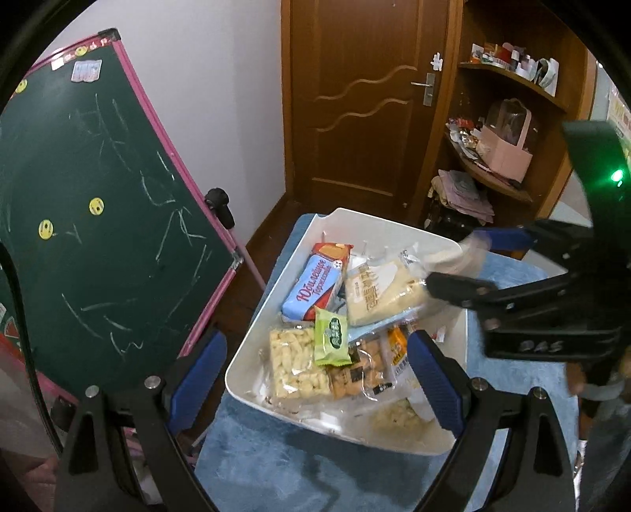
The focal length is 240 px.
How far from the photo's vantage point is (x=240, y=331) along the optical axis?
41.30 inches

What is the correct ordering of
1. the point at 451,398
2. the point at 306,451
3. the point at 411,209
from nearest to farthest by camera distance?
the point at 451,398, the point at 306,451, the point at 411,209

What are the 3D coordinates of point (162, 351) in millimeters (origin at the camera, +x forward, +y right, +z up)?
(396, -301, -168)

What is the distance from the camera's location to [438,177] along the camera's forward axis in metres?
1.147

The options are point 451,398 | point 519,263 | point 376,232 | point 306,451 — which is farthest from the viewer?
point 519,263

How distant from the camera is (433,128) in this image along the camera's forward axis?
103.4 cm

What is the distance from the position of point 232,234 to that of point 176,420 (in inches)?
21.65

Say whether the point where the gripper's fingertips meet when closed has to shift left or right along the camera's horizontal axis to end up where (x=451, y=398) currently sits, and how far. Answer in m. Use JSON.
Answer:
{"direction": "right", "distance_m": 0.048}

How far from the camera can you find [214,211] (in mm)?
509

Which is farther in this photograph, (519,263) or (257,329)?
(519,263)

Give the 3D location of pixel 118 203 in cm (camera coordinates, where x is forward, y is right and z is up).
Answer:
(31.1, -34.1, 11.1)

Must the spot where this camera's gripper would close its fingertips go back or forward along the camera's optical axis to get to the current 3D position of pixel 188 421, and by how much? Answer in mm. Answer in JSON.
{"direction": "back", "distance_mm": 63}

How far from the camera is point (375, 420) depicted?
23.6cm

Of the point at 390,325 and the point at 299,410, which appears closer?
the point at 299,410

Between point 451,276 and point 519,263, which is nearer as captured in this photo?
point 451,276

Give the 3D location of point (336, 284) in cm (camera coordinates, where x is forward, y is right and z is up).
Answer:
(33.3, 3.2, -2.5)

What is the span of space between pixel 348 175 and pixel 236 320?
1.075 meters

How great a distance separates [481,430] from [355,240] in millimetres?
384

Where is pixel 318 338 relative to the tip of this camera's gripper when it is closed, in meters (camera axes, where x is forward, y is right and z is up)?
(0.133, 0.006, -0.045)

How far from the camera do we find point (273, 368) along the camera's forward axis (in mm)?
241

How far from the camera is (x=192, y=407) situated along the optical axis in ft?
0.237

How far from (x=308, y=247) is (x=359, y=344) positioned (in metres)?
0.168

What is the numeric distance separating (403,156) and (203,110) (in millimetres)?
1080

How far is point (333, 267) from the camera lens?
1.142ft

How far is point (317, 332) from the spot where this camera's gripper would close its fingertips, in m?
0.143

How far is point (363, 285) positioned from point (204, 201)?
1.302ft

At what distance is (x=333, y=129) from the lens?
49.04 inches
